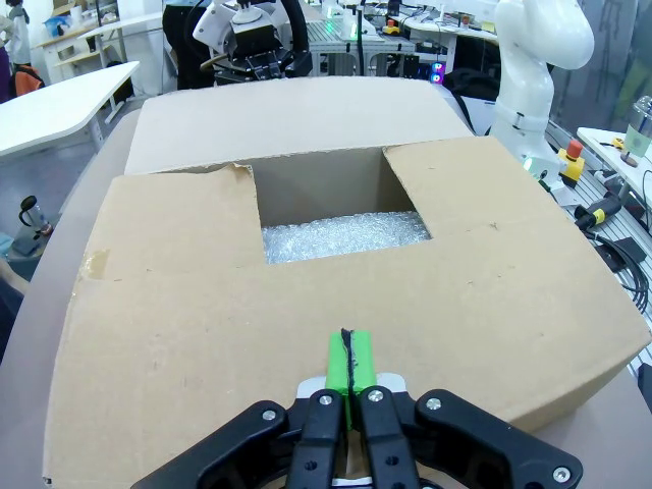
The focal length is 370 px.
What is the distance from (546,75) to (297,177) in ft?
1.849

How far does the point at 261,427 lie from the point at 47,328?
31.4 centimetres

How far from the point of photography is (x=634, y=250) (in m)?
0.559

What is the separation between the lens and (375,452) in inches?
3.20

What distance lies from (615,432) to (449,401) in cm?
26.3

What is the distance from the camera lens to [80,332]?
0.167 metres

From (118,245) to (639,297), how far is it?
2.378 feet

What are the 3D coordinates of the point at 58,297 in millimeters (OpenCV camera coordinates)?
(-274, 51, 310)

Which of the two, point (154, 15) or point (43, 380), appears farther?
point (154, 15)

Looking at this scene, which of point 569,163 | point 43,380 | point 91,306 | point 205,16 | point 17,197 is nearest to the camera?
point 91,306

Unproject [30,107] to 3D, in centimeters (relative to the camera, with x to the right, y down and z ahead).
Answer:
(-93.4, -44.9, 84.1)

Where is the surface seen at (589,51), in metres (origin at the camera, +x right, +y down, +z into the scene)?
(0.438, -0.325, 0.429)

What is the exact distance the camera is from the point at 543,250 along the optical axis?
0.218 meters

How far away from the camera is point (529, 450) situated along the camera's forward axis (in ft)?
0.239

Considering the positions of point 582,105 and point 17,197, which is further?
point 582,105

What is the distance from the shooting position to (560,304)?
18.6 cm

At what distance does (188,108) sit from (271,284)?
266 millimetres

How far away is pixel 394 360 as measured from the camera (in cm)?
16.4

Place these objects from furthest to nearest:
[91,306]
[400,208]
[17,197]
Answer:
[17,197] → [400,208] → [91,306]

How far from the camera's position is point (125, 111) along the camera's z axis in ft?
9.341

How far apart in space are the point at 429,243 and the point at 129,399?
7.38 inches

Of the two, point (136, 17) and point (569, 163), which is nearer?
point (569, 163)

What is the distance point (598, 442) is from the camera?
0.207 meters
